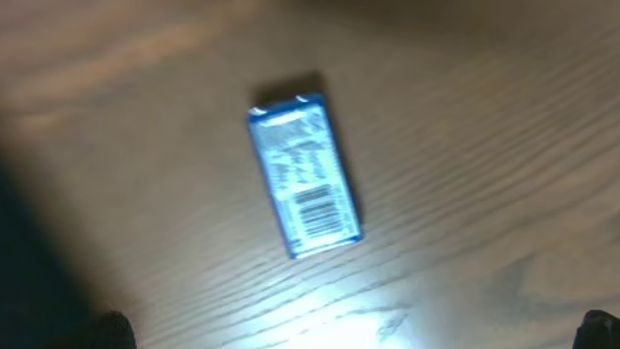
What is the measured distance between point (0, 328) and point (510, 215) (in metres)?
0.250

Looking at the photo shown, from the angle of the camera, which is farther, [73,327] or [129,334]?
[73,327]

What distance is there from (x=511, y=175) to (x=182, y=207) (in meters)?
0.179

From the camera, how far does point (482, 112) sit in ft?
0.764

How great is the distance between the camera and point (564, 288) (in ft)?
0.788

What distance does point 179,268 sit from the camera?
0.255 m

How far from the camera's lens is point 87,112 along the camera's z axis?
24.9 cm

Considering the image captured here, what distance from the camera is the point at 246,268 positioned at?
0.252 metres

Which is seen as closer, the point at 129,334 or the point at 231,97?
the point at 129,334

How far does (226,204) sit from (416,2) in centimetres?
14.5

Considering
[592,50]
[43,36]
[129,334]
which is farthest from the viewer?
[43,36]

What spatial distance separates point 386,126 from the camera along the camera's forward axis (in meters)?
0.238

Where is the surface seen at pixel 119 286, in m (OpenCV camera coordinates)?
(-0.104, 0.062, 0.259)

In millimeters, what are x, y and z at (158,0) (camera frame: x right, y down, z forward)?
(-76, -88, 239)

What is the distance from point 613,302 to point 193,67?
0.868 feet

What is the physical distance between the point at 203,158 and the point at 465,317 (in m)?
0.169

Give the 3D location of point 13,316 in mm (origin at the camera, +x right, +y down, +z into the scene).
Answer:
(-134, 64, 216)

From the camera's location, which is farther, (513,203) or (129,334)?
(513,203)

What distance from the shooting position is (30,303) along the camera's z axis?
0.748ft

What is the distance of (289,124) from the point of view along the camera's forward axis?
0.717 feet

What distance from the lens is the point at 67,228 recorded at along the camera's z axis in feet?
0.843

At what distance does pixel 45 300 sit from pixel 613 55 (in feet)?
1.041

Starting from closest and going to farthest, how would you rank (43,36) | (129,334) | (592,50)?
(129,334) → (592,50) → (43,36)
